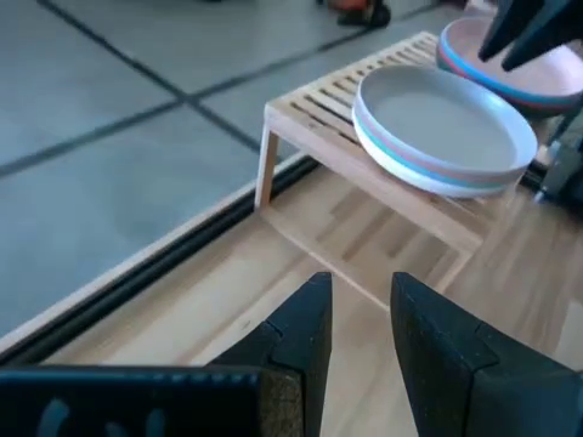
[request] depth check: the spot at pixel (457,141) vs the spot at pixel (89,378), which is farther
Answer in JSON.
[reply] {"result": "spot at pixel (457,141)"}
[request] I want to know how far the spot at pixel (203,78) is from the spot at pixel (89,378). Give it in metres. Answer in JSON.
[reply] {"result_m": 2.639}
[request] Who is nearer to the camera, the spot at pixel (515,256) or the spot at pixel (543,185)? Answer in JSON.
[reply] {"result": "spot at pixel (515,256)"}
[request] The spot at pixel (494,155) is less than 0.8 m from camera, true? Answer in JSON.
[reply] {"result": true}
[request] Can you tell me which is farther away, the spot at pixel (203,78) or the spot at pixel (525,210)? Answer in JSON.
[reply] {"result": "spot at pixel (203,78)"}
